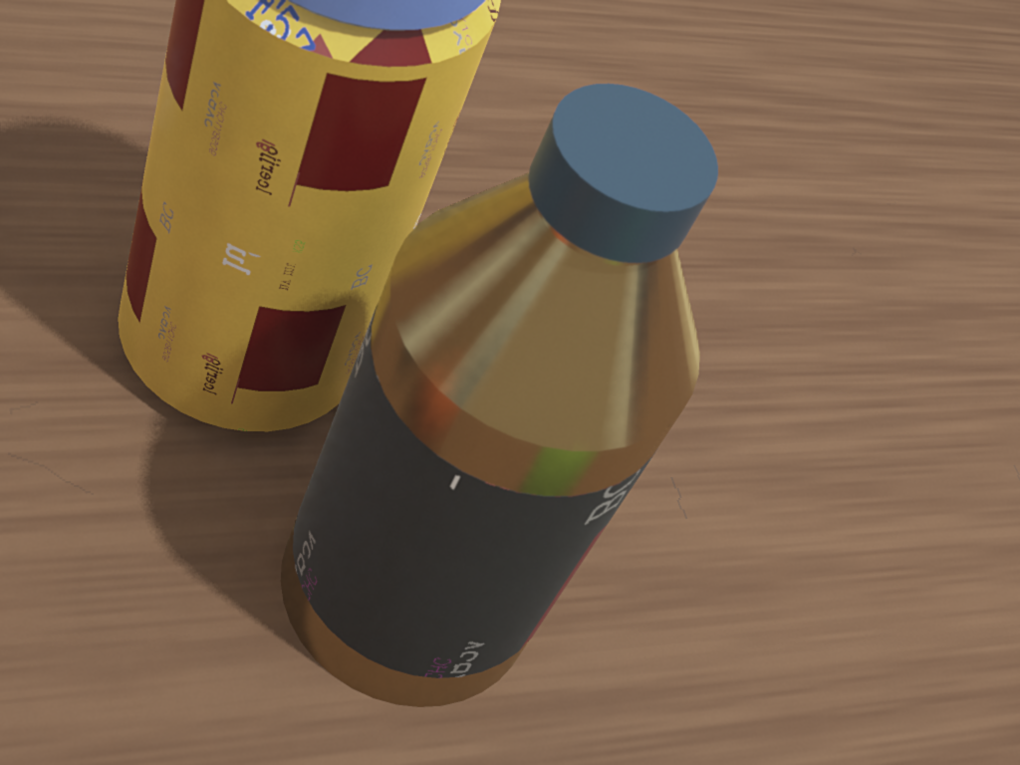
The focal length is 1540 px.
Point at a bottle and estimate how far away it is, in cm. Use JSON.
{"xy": [502, 404], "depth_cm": 27.3}
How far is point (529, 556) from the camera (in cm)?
30.6
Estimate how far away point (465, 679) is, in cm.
34.9
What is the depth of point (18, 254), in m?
0.398
